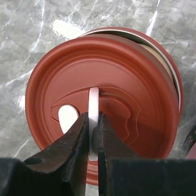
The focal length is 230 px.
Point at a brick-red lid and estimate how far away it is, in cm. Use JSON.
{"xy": [144, 98], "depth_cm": 15.0}
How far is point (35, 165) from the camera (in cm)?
7.0
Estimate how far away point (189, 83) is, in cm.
24.0
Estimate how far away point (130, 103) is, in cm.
15.2
